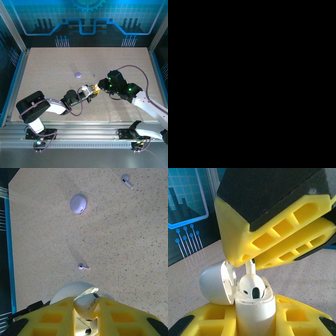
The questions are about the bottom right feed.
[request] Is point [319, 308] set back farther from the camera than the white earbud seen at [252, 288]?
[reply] Yes
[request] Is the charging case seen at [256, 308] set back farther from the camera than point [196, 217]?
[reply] No
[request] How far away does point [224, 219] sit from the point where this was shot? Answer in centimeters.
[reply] 7.0 centimeters
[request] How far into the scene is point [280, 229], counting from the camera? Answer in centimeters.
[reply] 6.6 centimeters
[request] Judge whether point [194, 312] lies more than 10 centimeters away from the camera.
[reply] No
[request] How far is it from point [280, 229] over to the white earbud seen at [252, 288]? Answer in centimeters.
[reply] 3.1 centimeters
